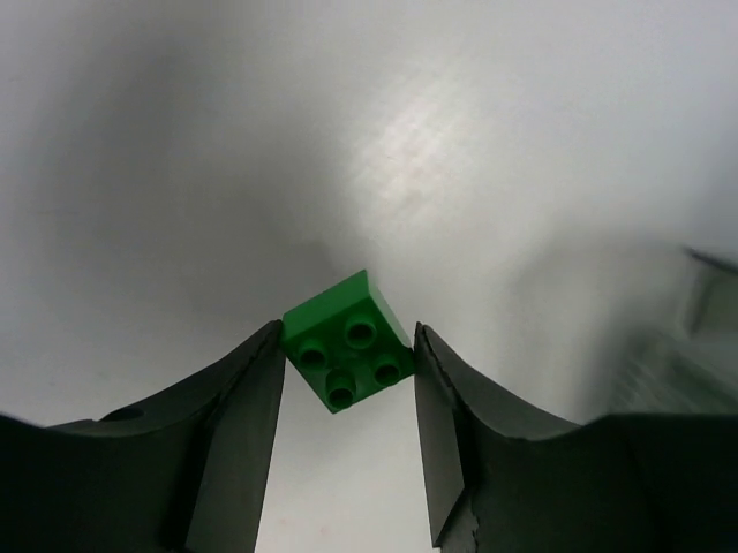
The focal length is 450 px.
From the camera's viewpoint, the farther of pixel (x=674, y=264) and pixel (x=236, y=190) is pixel (x=674, y=264).
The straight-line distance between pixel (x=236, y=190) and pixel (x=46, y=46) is seventy-two millimetres.
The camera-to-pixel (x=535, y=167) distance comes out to one hundred eighty-three millimetres.
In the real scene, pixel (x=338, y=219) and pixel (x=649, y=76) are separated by one hundred thirty-six millimetres, point to point.
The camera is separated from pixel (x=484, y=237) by one hundred ninety millimetres.
